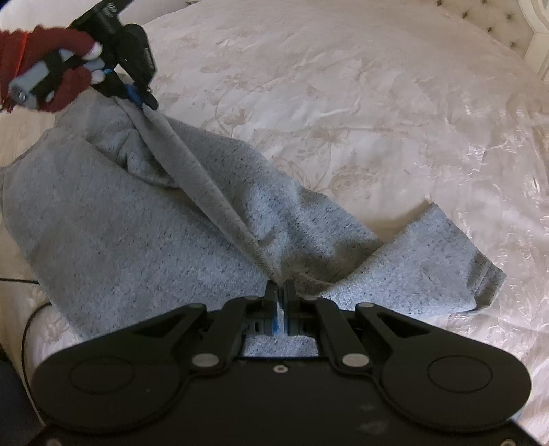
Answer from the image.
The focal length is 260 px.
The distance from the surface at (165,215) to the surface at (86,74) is 0.21 m.
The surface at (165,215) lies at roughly 0.20 m from the camera.
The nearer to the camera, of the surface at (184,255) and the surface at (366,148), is the surface at (184,255).
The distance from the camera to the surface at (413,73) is 0.33 m.
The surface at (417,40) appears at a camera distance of 0.44 m.
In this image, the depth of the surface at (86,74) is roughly 0.19 m.
